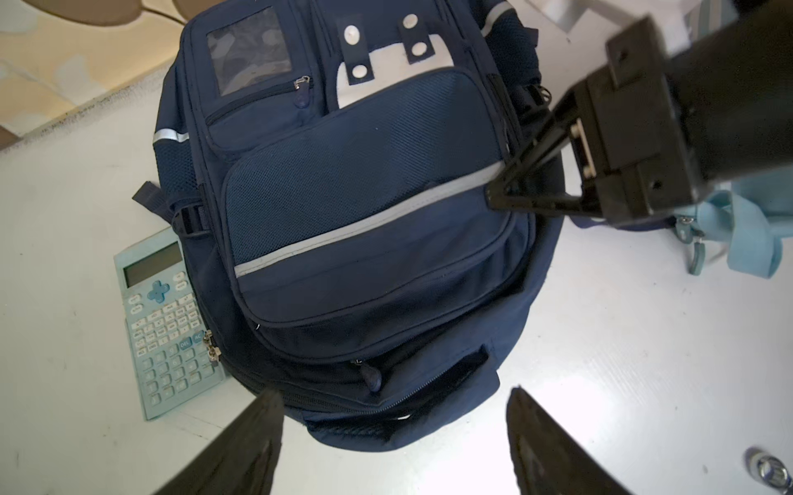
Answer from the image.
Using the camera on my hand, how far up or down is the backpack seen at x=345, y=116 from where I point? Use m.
up: 0.075
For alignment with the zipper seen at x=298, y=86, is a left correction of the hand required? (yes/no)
yes
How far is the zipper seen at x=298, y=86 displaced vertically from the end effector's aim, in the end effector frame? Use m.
up: 0.096
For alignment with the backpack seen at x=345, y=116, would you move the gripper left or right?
left
